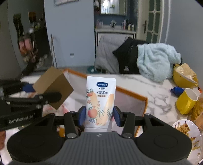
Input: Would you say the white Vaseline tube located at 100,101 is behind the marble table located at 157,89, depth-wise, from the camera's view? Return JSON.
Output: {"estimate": false}
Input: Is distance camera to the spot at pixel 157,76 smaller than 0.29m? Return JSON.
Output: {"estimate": false}
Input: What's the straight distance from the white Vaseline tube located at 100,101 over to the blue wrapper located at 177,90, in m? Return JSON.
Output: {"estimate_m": 0.432}
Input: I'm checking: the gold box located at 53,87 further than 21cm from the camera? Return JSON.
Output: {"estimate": false}
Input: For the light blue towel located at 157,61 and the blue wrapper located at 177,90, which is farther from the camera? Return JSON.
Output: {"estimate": "light blue towel"}
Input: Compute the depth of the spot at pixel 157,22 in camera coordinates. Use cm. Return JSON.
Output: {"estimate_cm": 93.6}
